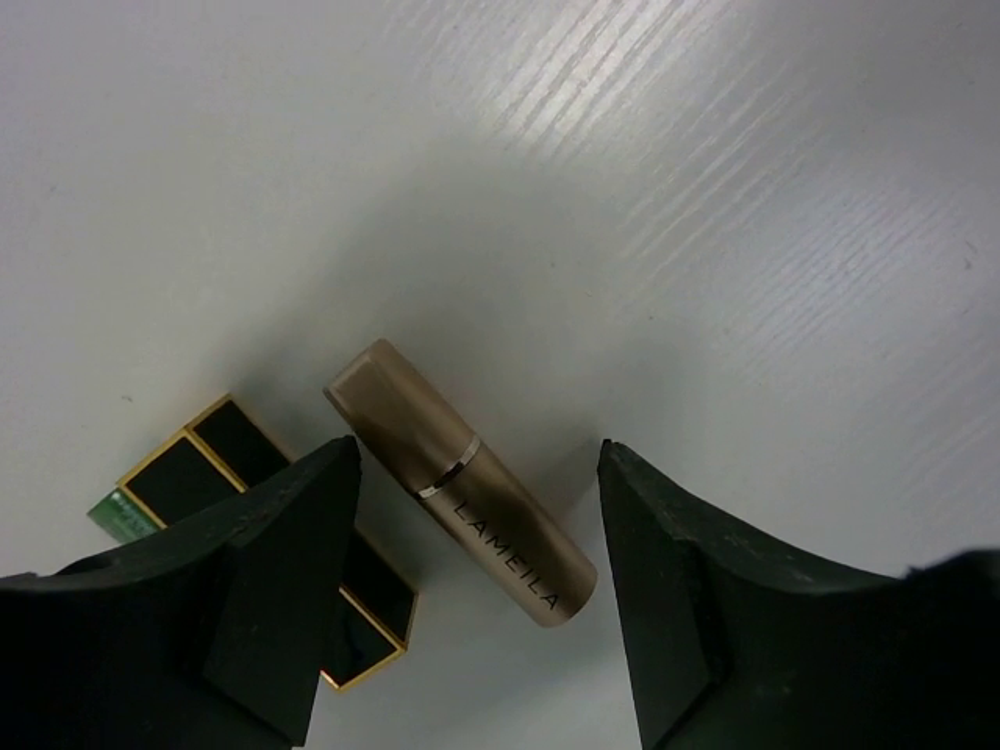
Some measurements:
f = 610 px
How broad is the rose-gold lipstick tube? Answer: A gripper closing on the rose-gold lipstick tube needs an opening of about 0.8 inches.
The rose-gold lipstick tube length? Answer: The longest visible dimension of the rose-gold lipstick tube is 3.2 inches.
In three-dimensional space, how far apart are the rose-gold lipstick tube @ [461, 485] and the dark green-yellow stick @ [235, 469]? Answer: The straight-line distance between the rose-gold lipstick tube and the dark green-yellow stick is 2.0 inches.
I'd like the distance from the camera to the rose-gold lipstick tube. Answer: From where the picture was taken, the rose-gold lipstick tube is about 5.5 inches away.
